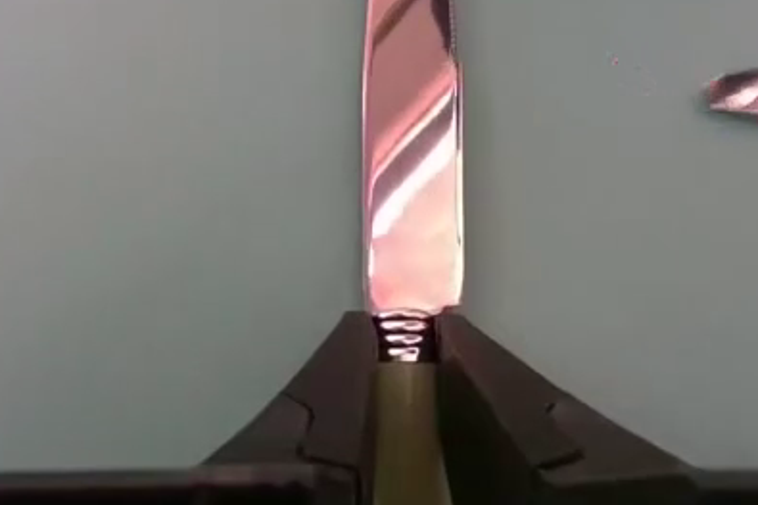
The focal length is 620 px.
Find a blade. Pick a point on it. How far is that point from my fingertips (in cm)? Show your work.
Where the fingertips would meet: at (404, 341), depth ~ 11.0 cm
Blade: at (411, 72), depth ~ 11.5 cm
Forward = object depth - fingertip depth = 11.5 - 11.0 = 0.5 cm
Right of the fingertips ~ 0.2 cm
Down from the fingertips ~ -4.9 cm
Distance = sqrt(forward**2 + right**2 + down**2) = sqrt(0.5**2 + 0.2**2 + (-4.9)**2) = 4.9 cm
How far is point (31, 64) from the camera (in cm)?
11.8
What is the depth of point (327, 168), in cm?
11.2
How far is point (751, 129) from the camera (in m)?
0.117
